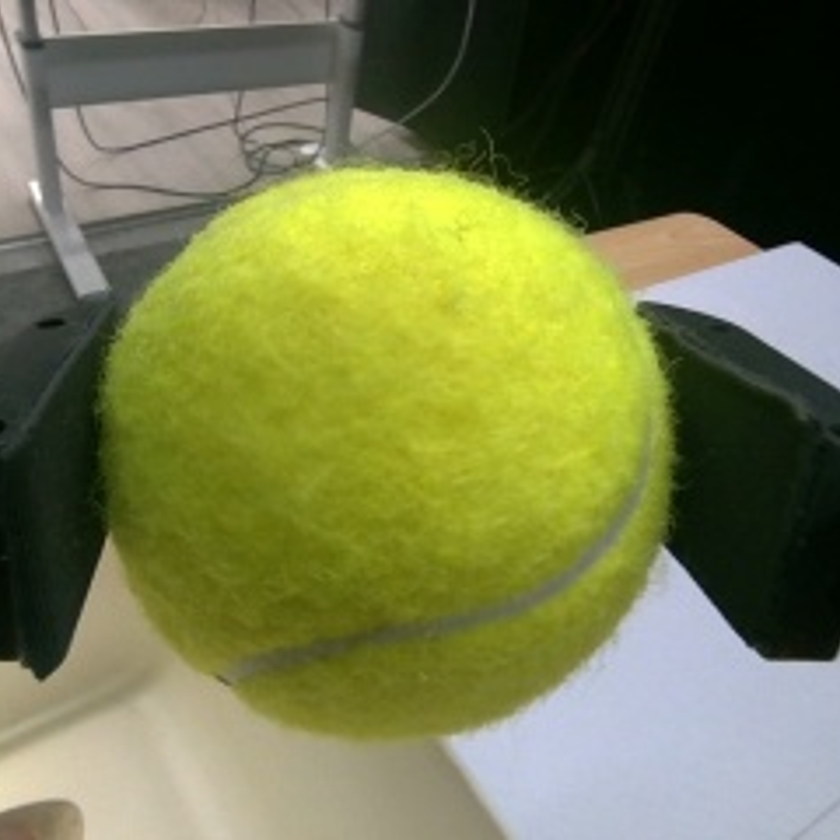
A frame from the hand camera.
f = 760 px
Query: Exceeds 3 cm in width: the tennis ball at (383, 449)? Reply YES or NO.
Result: YES
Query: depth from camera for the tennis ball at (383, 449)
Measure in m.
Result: 0.078 m
